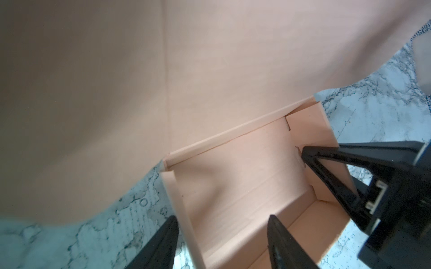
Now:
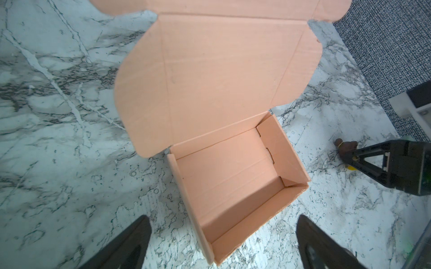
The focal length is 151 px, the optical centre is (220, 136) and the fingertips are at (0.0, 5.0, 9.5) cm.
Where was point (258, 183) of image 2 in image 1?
[284, 198]
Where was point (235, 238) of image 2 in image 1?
out of view
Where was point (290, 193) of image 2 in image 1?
[326, 213]
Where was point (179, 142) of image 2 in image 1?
[179, 149]
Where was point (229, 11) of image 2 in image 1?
out of view
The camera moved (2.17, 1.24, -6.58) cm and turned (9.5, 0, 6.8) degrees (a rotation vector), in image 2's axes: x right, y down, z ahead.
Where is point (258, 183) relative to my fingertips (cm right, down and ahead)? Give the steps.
In image 1: (284, 198)
Lens distortion: small
Corrected for the turn = (284, 198) rotated by (-9.5, 0, -6.8) degrees = (298, 221)
Parallax in x = 298 - 258 = 40 px
Pixels from centre = 298 - 220 = 78 px
Depth = (focal length * move right - pixels from centre * move ahead) / parallax = (151 * 2.17 - 78 * (-6.58)) / 40 = (327.67 - (-513.24)) / 40 = 840.91 / 40 = 21.0 cm
Right of the camera ~ 5.3 cm
Down from the camera ~ 6.1 cm
From the fingertips = (right, down, depth) - fingertips = (5.3, 6.1, 21.0) - (0.0, 5.0, 9.5) = (5.3, 1.1, 11.5) cm
If I closed now, would that point be between the fingertips? no
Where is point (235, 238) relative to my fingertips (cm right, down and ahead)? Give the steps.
In image 1: out of view, so can't triangulate
Depth ~ 16.0 cm
Right of the camera ~ 1.6 cm
Down from the camera ~ 10.1 cm
From the fingertips = (right, down, depth) - fingertips = (1.6, 10.1, 16.0) - (0.0, 5.0, 9.5) = (1.6, 5.1, 6.5) cm
If I closed now, would that point be between the fingertips? no
